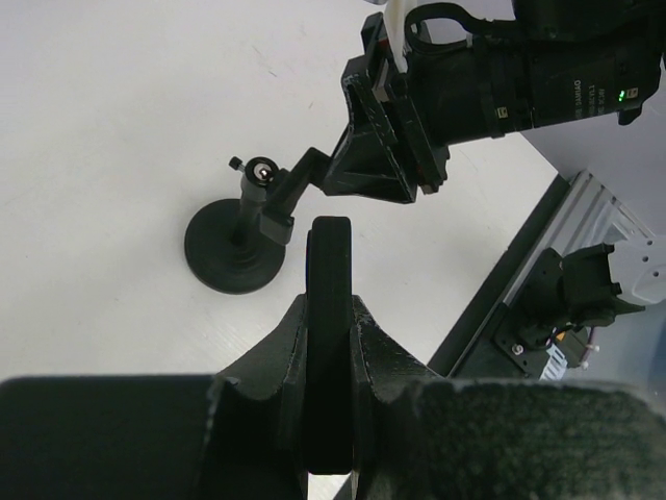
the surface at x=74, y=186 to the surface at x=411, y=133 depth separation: 19.1 centimetres
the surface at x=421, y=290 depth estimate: 53.5 centimetres
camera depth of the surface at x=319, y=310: 11.4 centimetres
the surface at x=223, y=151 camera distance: 50.0 centimetres
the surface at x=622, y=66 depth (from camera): 19.3 centimetres
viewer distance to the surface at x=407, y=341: 50.4 centimetres
